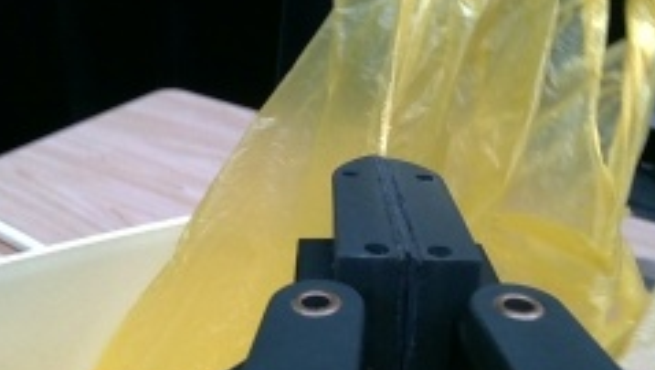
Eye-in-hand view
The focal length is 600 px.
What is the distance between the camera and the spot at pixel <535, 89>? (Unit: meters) Approx. 0.165 m
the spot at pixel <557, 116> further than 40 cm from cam No
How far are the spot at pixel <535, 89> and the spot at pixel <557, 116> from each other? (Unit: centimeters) Approx. 1.1 cm
